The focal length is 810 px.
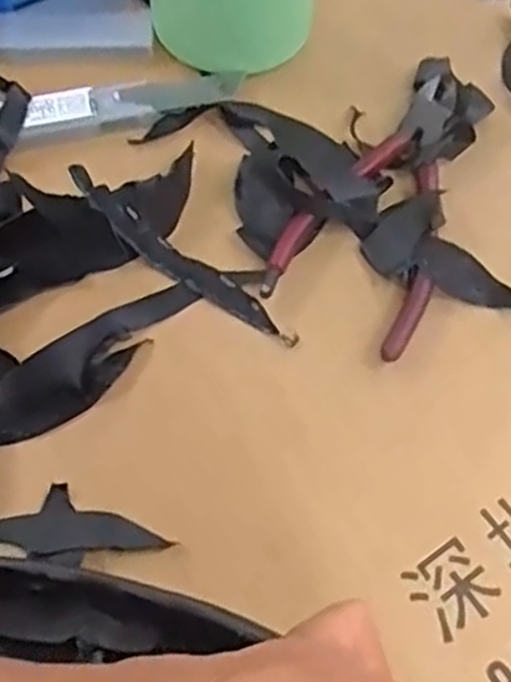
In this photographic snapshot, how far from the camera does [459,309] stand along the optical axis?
13.56 inches

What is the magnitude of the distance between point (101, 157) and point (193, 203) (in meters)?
0.053

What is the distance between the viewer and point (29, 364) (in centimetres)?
31.8

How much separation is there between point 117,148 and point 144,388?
0.128 m

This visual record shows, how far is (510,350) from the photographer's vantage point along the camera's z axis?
33.8cm

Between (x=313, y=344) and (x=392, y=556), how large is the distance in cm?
9.1

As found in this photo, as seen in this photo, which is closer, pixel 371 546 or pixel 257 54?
pixel 371 546

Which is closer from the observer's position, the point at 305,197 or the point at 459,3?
the point at 305,197

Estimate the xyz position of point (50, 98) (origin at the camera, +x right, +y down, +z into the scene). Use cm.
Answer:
(-9.8, -11.6, 38.6)

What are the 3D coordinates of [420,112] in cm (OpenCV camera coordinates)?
(8.0, -11.1, 38.8)

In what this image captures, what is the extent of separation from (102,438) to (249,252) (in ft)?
0.361

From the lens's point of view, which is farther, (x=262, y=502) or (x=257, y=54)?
(x=257, y=54)

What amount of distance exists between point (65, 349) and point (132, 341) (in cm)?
2.9

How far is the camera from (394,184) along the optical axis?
37.3 cm

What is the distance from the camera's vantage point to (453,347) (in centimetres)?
33.7

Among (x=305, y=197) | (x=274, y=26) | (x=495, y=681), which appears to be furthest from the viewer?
(x=274, y=26)

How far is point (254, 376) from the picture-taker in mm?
332

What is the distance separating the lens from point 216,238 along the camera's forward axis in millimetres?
370

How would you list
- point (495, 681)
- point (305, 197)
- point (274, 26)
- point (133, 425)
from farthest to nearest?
point (274, 26) > point (305, 197) > point (133, 425) > point (495, 681)

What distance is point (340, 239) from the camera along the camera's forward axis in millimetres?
365

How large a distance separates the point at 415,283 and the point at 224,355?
8.7 centimetres

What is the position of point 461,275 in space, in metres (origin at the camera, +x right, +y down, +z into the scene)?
(0.089, -0.028, 0.348)

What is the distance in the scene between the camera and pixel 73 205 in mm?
336
